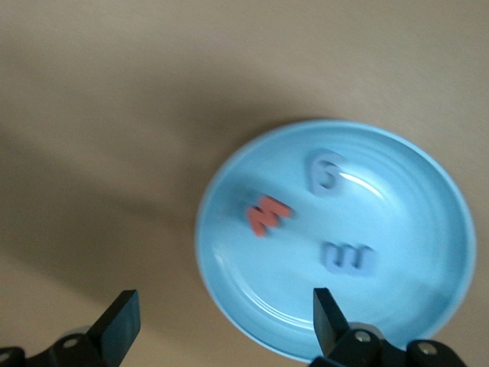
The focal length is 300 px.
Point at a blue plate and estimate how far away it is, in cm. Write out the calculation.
Pixel: (435, 222)
Edge pixels: (197, 257), (471, 218)
Span in pixels = √((471 − 197)² + (257 − 218)²) = 277 px
True span ≈ 19.6 cm
Distance from the camera = focal length × true span / span in pixels = 300 × 19.6 / 277 = 21.2 cm
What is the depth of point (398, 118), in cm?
20.8
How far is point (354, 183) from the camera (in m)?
0.22
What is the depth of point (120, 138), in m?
0.25
